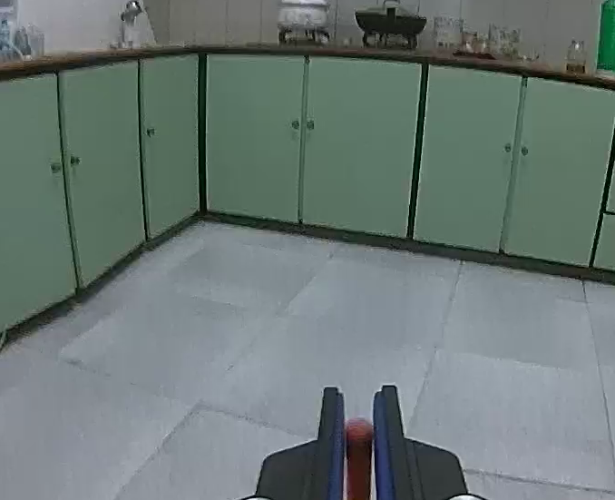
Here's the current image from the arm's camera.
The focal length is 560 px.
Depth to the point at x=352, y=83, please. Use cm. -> about 204.8 centimetres
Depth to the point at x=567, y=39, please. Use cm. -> about 212.7 centimetres
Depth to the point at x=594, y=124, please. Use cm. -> about 176.2 centimetres
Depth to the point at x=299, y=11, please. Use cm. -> about 220.5 centimetres
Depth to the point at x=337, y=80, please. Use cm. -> about 206.4 centimetres
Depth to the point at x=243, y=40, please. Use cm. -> about 265.1 centimetres
